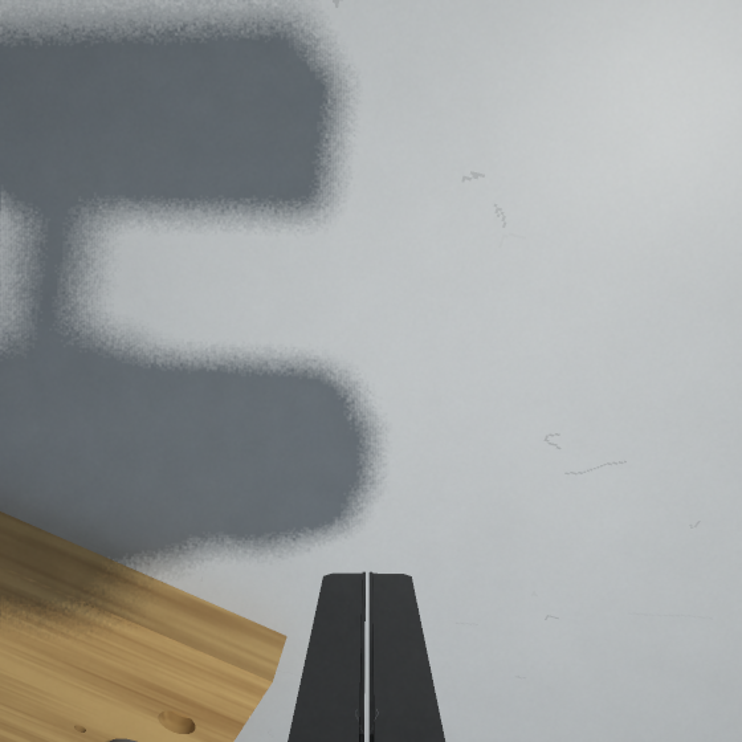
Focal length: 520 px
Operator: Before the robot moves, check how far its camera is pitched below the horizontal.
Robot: 63 deg
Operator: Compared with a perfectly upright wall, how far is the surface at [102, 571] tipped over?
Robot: 0 deg
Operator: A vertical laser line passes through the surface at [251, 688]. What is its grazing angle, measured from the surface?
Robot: 90 deg
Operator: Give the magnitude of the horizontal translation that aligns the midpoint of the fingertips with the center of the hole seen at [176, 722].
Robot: 0.165 m
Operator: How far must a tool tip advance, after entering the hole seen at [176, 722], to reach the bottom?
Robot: 0.006 m
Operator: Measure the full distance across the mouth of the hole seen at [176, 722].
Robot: 0.016 m
